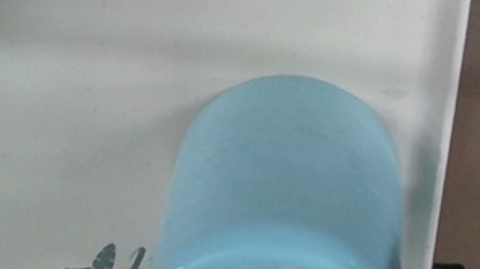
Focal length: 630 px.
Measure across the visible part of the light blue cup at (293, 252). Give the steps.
True size: about 5.6 cm
Endpoints: (156, 249), (399, 255)
Size in the image = sqrt((399 - 156)^2 + (255 - 249)^2) = 243 px
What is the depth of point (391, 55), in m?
0.20
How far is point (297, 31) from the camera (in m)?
0.20
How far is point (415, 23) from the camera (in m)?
0.20
